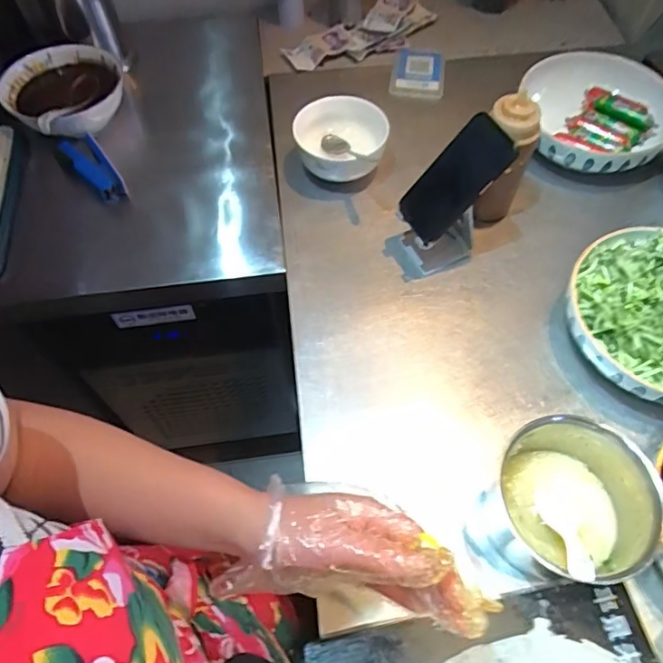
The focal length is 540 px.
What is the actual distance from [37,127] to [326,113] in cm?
40.9

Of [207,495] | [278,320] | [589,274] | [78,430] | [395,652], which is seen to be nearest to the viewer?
[207,495]

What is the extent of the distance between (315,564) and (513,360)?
40.8 centimetres

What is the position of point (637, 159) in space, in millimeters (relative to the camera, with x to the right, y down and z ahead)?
(416, -233, 740)

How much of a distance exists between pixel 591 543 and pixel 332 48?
839 millimetres

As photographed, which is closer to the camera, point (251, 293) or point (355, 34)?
point (251, 293)

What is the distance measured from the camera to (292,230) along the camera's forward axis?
2.474 ft

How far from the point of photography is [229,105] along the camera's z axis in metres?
0.879

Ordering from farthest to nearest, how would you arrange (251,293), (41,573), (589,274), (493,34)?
(493,34) > (251,293) > (589,274) > (41,573)

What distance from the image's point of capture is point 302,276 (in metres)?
0.724

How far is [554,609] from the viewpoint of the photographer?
48.8cm

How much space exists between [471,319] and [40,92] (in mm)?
721

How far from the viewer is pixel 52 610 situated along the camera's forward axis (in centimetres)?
22.2

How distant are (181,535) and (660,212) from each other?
76.4cm

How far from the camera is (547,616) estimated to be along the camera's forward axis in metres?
0.484

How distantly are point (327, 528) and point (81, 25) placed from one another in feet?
2.782

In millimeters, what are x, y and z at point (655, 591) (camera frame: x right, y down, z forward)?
(311, 250, 522)

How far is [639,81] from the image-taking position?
2.599 ft

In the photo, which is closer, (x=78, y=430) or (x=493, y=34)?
(x=78, y=430)

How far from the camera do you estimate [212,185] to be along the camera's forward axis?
775mm

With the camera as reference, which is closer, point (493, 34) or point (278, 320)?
point (278, 320)

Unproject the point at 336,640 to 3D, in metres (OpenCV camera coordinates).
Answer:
(0.004, 0.271, 0.477)

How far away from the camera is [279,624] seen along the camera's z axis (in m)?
0.504
